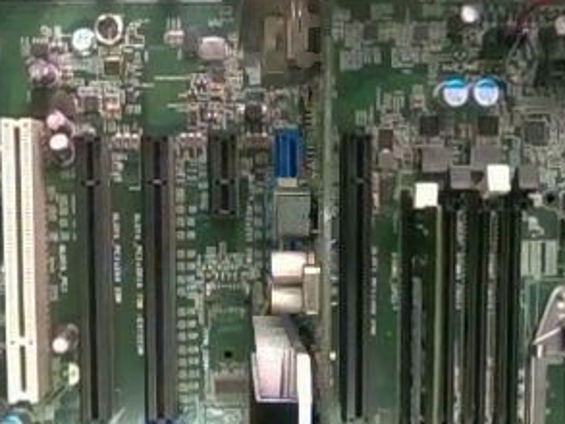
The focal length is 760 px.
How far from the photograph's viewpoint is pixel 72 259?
23.7 centimetres

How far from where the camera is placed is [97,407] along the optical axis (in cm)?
23.7

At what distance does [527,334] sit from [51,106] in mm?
167

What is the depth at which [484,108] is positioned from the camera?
9.53 inches

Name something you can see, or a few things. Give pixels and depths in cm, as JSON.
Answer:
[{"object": "motherboard", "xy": [120, 87], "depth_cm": 23.7}]

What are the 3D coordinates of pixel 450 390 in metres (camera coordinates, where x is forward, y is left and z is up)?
(0.244, -0.053, -0.057)

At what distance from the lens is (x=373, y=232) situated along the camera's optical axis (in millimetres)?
241

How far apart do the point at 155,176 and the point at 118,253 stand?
2.8 cm

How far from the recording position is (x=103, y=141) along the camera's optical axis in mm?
235

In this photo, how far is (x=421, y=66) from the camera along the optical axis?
24.1 centimetres

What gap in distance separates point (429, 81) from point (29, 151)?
124 millimetres

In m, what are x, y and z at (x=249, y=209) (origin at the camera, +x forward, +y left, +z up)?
(0.240, 0.011, 0.001)

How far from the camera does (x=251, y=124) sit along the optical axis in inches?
9.41

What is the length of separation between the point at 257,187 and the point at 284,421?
0.393 ft

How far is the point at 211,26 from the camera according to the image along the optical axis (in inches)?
9.33
